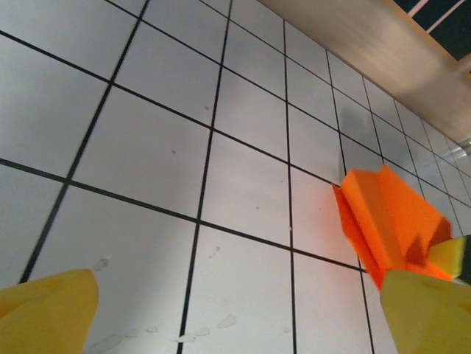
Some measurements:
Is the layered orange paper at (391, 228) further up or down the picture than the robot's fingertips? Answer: Up
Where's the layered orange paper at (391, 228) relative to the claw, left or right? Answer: Right
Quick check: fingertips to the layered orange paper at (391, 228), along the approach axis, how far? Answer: Around 181 millimeters
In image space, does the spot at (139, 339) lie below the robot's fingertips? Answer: Yes
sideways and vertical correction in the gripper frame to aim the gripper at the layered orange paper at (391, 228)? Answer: Right by 163 millimeters, down by 109 millimeters
